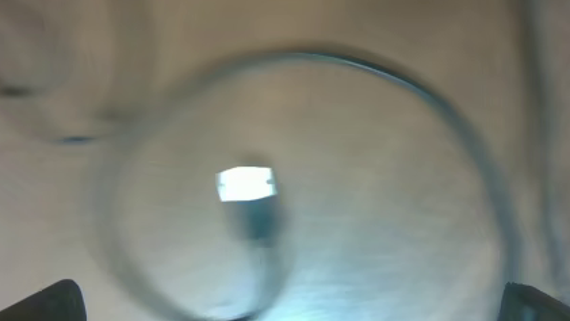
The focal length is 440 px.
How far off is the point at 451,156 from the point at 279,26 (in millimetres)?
82

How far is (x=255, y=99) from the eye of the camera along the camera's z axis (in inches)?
7.21

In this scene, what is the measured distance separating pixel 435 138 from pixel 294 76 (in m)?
0.059

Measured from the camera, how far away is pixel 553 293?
0.145 meters

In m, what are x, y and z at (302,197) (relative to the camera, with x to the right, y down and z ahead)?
(0.007, 0.015, 0.182)

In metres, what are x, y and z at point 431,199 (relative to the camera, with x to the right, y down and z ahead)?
(0.053, 0.014, 0.157)

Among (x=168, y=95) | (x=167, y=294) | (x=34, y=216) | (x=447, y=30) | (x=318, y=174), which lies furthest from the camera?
(x=34, y=216)

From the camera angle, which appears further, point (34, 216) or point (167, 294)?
point (34, 216)

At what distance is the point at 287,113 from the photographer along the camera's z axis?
178 millimetres

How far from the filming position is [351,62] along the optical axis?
0.529 feet

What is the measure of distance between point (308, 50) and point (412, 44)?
0.040 m

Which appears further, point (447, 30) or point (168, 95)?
point (168, 95)

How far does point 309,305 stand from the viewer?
0.191 metres

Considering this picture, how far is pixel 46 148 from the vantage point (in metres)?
0.253

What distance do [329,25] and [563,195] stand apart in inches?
3.88

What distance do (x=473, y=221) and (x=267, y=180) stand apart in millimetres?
83

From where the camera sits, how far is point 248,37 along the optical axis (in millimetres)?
179

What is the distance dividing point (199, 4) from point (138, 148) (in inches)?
3.06

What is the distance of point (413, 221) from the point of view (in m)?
0.162

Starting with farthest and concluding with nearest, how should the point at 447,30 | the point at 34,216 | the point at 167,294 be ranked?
the point at 34,216
the point at 167,294
the point at 447,30

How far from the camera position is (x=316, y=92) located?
6.70 inches

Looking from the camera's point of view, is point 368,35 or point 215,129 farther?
point 215,129

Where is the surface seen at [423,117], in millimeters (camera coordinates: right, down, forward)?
(49, -15, 153)
